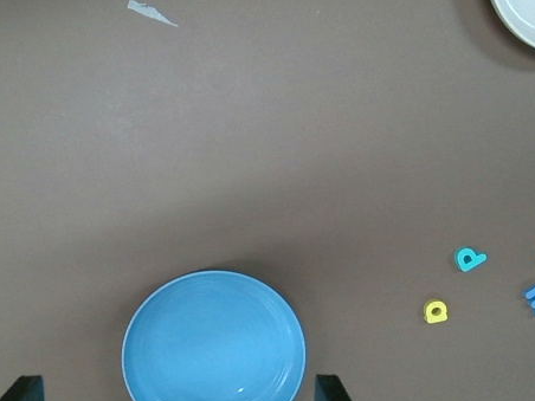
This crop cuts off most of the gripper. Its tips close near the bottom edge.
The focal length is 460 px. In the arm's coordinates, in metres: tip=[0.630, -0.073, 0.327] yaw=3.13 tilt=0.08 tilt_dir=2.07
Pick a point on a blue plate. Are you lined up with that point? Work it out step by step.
Blue plate: pixel (213, 354)
Going straight down, the gripper lands at: (187, 220)
Error right in the image: about 0.026 m
Error up in the image: about -0.151 m
Image right, in the arm's axes = (cos(yaw), sin(yaw)) = (cos(3.13), sin(3.13)) = (-1.000, 0.012)
Image up, in the arm's axes = (-sin(yaw), cos(yaw)) = (-0.012, -1.000)
Move = error right * image right + error up * image up = 0.026 * (-1.000, 0.012) + (-0.151) * (-0.012, -1.000) = (-0.024, 0.151) m
New position = tip + move = (0.630, -0.073) + (-0.024, 0.151) = (0.606, 0.078) m
Length of the move = sqrt((-0.024)^2 + 0.151^2) = 0.153 m
Lined up (within 0.02 m)? 0.153 >= 0.02, so no
